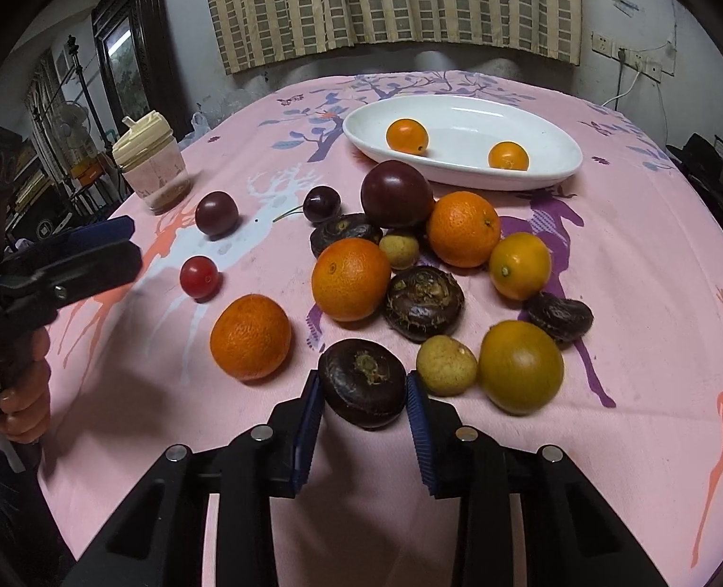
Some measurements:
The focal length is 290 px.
The camera sees the white oval dish at 544,125 at a depth of 26.4 centimeters.
For the spot at pixel 274,488 versus the purple plum at 396,194, the deeper object is the purple plum at 396,194.
Ranking the spot at pixel 434,288 and the spot at pixel 222,72 by depth, the farther comes out as the spot at pixel 222,72.
Of the spot at pixel 461,87 and the spot at pixel 332,151, the more distant from the viewpoint is the spot at pixel 461,87.
